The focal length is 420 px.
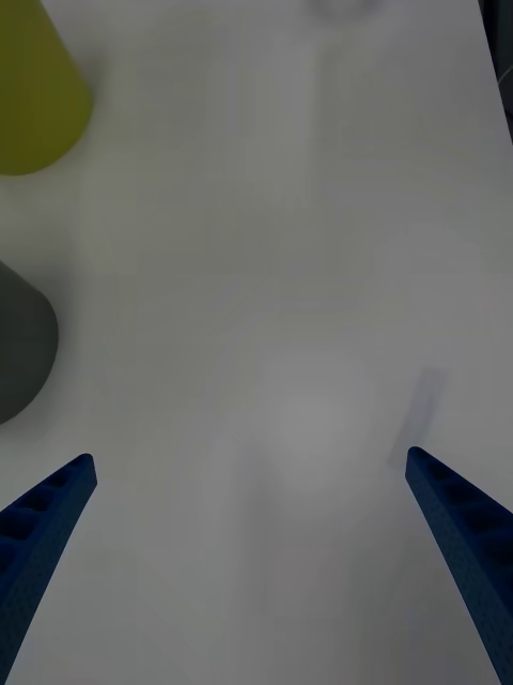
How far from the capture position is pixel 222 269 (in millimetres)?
410

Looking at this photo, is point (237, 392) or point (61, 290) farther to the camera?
point (61, 290)

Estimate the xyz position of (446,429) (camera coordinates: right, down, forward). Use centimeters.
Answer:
(14.8, 6.6, 32.3)

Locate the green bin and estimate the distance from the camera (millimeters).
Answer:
(31,96), 427 millimeters

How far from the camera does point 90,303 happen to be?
0.429m

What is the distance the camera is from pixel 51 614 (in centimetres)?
33.9

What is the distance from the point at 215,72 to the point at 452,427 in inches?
18.27

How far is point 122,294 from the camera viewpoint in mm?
424

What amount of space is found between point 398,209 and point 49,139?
0.391 m

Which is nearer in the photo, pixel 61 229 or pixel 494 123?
pixel 494 123

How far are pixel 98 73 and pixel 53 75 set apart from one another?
0.109 meters

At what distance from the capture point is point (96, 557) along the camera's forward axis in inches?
13.61

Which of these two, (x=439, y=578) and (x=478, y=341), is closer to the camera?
(x=439, y=578)

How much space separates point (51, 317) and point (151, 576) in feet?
0.851

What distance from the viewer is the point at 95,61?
0.534m

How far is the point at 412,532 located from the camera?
304 mm

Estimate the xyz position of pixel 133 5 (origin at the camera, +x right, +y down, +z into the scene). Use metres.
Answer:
(-0.161, -0.446, 0.549)

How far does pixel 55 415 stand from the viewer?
1.312ft
